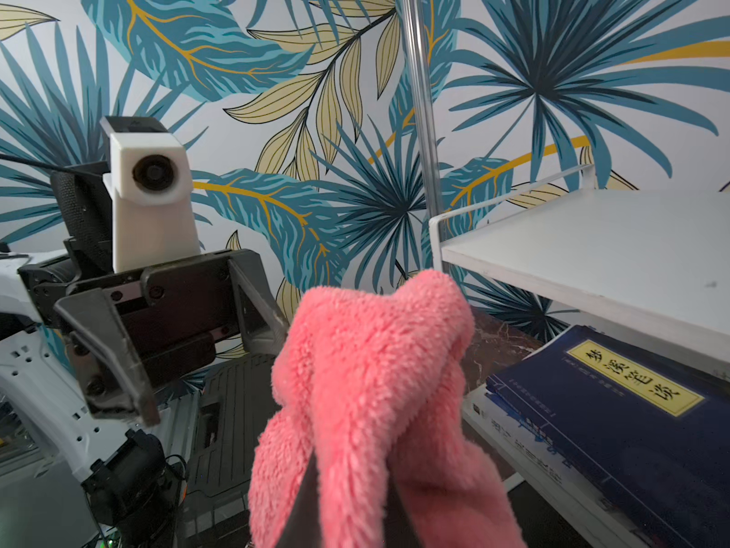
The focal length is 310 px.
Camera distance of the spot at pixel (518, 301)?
72.8 centimeters
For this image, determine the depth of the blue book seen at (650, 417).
25.6 centimeters
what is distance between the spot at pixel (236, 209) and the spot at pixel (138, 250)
52.9 centimeters
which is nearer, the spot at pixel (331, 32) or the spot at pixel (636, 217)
The spot at pixel (636, 217)
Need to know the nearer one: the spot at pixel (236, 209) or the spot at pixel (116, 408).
The spot at pixel (116, 408)
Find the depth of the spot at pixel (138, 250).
18.1 centimeters
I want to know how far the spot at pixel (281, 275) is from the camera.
75.4 centimeters
